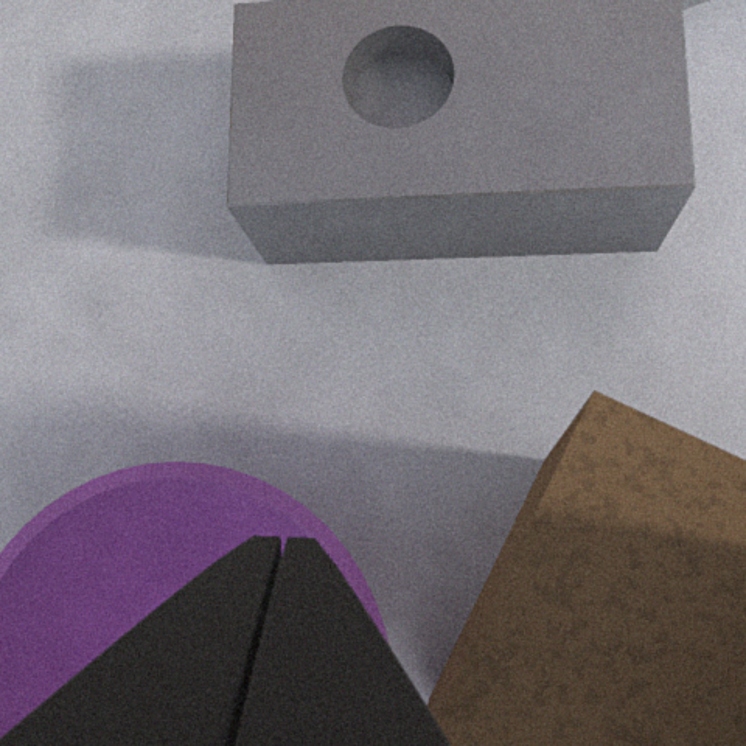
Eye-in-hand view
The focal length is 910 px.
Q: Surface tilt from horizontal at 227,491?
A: 75 deg
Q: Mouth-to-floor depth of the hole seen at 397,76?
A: 11 mm
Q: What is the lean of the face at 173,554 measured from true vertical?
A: 39 deg
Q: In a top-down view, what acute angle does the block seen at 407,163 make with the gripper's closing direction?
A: 2 deg
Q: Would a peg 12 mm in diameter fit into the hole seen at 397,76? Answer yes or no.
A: yes
